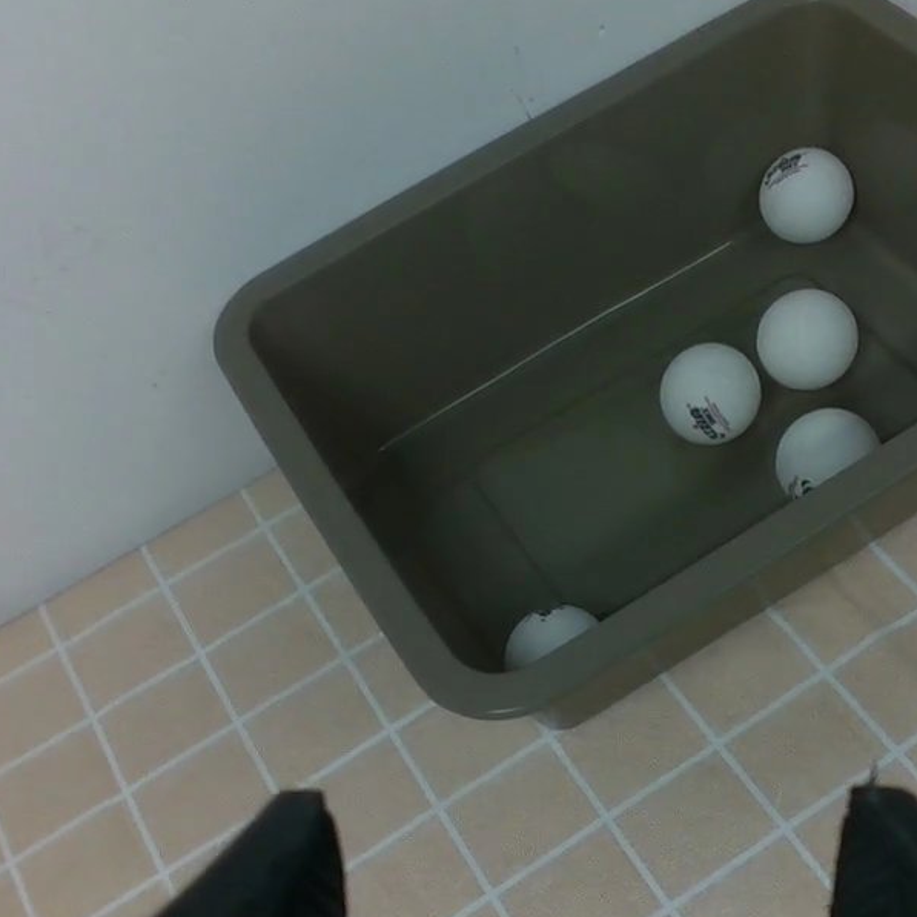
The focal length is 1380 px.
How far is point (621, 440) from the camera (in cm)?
57.6
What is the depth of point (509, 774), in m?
0.504
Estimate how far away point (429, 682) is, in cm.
42.8
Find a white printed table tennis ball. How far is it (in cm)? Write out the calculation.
Pixel: (805, 183)
Endpoints: (806, 148), (806, 243)
Apparent size = 243 - 148 = 95 px
Actual size ≈ 4.0 cm
Distance from the camera = focal length * actual size / apparent size = 1380 * 4.0 / 95 = 58.1 cm
